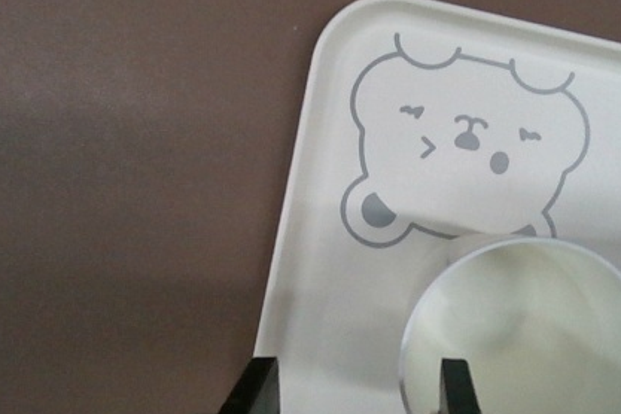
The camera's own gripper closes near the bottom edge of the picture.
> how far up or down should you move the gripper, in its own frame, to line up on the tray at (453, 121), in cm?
It's 8.4 cm up.
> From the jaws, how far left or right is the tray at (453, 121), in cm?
Looks like 3.6 cm right.
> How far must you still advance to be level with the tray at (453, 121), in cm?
Approximately 8.9 cm.
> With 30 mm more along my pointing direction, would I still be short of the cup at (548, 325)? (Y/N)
Y.
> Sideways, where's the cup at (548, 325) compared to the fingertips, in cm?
My estimate is 7.4 cm right.
